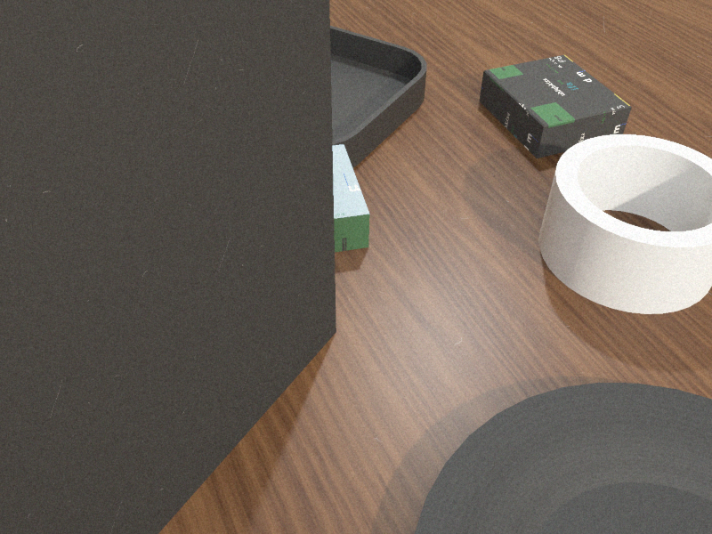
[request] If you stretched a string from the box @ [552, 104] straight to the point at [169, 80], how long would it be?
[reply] Roughly 342mm.
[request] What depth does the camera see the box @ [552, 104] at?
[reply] Roughly 467mm.
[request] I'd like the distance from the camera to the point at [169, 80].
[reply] Roughly 185mm.
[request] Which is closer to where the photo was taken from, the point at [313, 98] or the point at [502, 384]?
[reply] The point at [313, 98].
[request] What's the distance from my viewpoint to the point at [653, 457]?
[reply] Roughly 294mm.
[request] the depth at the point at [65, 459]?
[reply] Roughly 209mm.
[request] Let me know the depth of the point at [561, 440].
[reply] Roughly 296mm.
